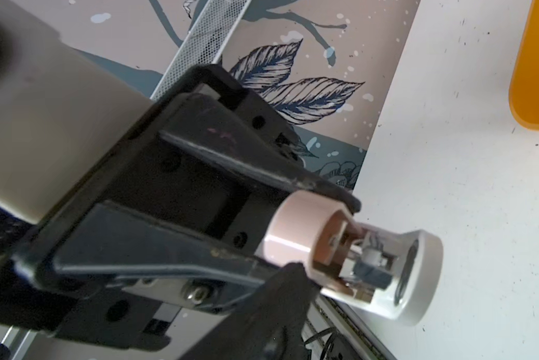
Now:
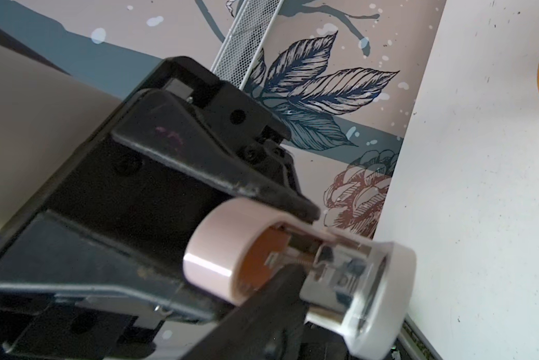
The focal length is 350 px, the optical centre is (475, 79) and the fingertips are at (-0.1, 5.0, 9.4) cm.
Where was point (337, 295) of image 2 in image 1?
[379, 274]
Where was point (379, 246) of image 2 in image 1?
[406, 235]
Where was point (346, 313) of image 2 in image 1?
[377, 294]
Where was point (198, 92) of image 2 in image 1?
[223, 98]
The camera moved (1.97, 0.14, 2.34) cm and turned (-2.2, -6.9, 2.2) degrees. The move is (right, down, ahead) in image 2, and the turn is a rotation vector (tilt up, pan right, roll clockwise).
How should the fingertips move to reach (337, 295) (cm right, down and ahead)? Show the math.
In image 1: (379, 274)
Lens distortion: small
Corrected for the turn = (379, 274) rotated by (2.2, 6.9, -2.2) degrees = (431, 255)
Parallax in x = 431 - 337 = 94 px
Pixels from centre = 431 - 475 = -44 px
Depth = (focal length × move right - pixels from centre × move ahead) / parallax = (350 × 1.97 - (-44) × 2.34) / 94 = (689.5 - (-102.96)) / 94 = 792.46 / 94 = 8.4 cm
Right of the camera ≈ -3.4 cm
Down from the camera ≈ 4.9 cm
Offset = (right, down, depth) - fingertips = (-3.4, 4.9, 8.4) - (-0.1, 5.0, 9.4) = (-3.3, -0.1, -1.0) cm
Is that point where the fingertips would close? maybe
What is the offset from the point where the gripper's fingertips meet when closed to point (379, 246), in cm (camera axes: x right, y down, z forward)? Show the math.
In image 1: (406, 235)
Lens distortion: small
Corrected for the turn = (406, 235) rotated by (2.2, 6.9, -2.2) degrees = (455, 219)
Parallax in x = 455 - 379 = 76 px
Pixels from centre = 455 - 475 = -20 px
Depth = (focal length × move right - pixels from centre × move ahead) / parallax = (350 × 1.97 - (-20) × 2.34) / 76 = (689.5 - (-46.8)) / 76 = 736.3 / 76 = 9.7 cm
Right of the camera ≈ -2.7 cm
Down from the camera ≈ 4.3 cm
Offset = (right, down, depth) - fingertips = (-2.7, 4.3, 9.7) - (-0.1, 5.0, 9.4) = (-2.6, -0.7, 0.3) cm
Is that point where the fingertips would close? maybe
